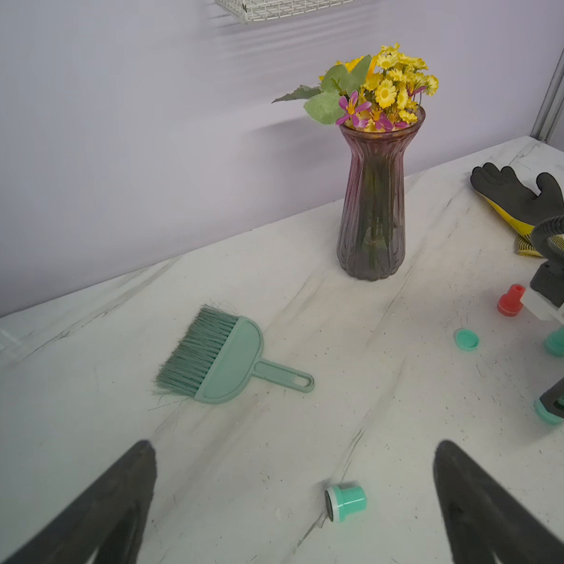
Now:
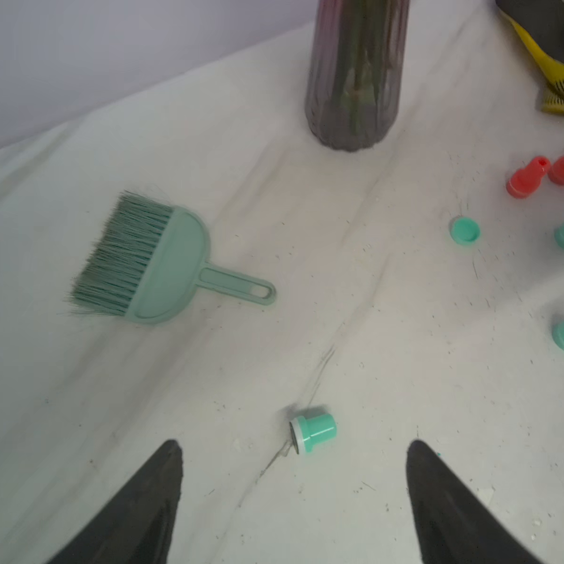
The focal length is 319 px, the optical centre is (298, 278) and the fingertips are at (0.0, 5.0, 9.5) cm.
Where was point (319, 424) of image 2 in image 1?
[351, 495]
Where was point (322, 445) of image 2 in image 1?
[354, 516]
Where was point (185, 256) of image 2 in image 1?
[244, 352]
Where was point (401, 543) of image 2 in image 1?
out of view
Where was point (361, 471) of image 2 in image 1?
[390, 547]
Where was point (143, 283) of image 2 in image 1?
[211, 371]
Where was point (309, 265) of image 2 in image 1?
[341, 363]
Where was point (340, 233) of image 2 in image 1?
[365, 339]
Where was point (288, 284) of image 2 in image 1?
[324, 376]
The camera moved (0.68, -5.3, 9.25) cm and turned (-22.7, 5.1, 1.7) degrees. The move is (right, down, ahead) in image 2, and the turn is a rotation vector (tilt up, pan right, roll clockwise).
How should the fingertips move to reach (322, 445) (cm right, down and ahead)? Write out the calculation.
Same point in image 1: (354, 516)
Lens distortion: small
Corrected for the turn = (354, 516) rotated by (22.7, -5.1, -1.7) degrees = (322, 355)
Parallax in y = 355 - 445 = -90 px
Pixels from centre = 355 - 278 = 77 px
Depth = (focal length * move down - pixels from centre * move ahead) / parallax = (319 * (-5.3) - 77 * 9.25) / (-90) = (-1690.7 - 712.25) / (-90) = -2402.95 / (-90) = 26.7 cm
Right of the camera ≈ 2.0 cm
Down from the camera ≈ 13.1 cm
Offset = (right, down, depth) - fingertips = (2.0, 13.1, 26.7) - (0.0, 5.0, 9.5) = (2.0, 8.1, 17.2) cm
Would closing now pinch that exact spot? no
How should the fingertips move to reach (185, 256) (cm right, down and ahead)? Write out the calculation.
Same point in image 1: (244, 352)
Lens distortion: small
Corrected for the turn = (244, 352) rotated by (22.7, -5.1, -1.7) degrees = (215, 226)
Parallax in x = 215 - 185 = 30 px
Pixels from centre = 215 - 298 = -83 px
Depth = (focal length * move right - pixels from centre * move ahead) / parallax = (319 * 0.68 - (-83) * 9.25) / 30 = (216.92 - (-767.75)) / 30 = 984.67 / 30 = 32.8 cm
Right of the camera ≈ -11.6 cm
Down from the camera ≈ -2.1 cm
Offset = (right, down, depth) - fingertips = (-11.6, -2.1, 32.8) - (0.0, 5.0, 9.5) = (-11.6, -7.1, 23.3) cm
Would closing now pinch that exact spot? no
